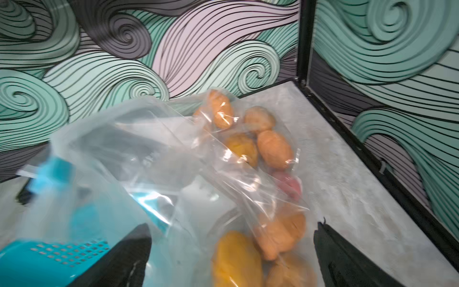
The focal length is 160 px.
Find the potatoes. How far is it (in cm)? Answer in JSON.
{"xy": [275, 148], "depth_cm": 30.6}
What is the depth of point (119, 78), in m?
0.449
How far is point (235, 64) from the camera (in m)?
0.482
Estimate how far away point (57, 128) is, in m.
0.500
